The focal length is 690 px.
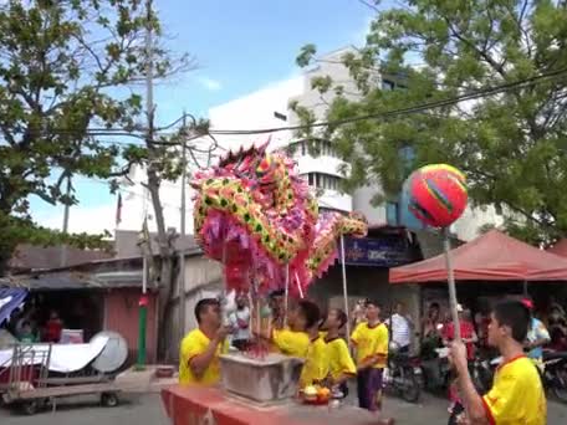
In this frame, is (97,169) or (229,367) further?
(97,169)

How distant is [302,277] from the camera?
6220mm

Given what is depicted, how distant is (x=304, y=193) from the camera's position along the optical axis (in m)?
6.02

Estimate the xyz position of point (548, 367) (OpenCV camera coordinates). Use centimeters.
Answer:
(435, 254, 1123)

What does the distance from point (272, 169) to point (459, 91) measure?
10221mm

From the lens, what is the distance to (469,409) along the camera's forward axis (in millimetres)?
3558

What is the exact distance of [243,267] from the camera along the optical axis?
20.1 feet

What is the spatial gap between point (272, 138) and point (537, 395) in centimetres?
327

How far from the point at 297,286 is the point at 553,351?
22.6ft

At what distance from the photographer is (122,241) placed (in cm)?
2704

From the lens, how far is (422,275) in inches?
474

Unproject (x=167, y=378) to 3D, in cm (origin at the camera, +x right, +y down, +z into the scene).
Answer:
(-227, 325, 1370)

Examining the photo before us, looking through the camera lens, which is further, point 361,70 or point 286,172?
point 361,70

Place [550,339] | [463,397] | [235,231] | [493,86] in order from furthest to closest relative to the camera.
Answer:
[493,86]
[550,339]
[235,231]
[463,397]

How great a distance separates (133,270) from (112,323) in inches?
68.0

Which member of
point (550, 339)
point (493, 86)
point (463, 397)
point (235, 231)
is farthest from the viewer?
point (493, 86)

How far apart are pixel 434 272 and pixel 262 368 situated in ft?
24.0

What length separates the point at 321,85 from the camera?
663 inches

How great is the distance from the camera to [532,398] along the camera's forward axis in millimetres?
3550

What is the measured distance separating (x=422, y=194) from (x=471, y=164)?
1049cm

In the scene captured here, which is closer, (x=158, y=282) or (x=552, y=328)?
(x=552, y=328)

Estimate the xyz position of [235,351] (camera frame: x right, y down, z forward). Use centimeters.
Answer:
(-44, 129, 649)

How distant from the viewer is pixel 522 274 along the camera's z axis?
11.1m
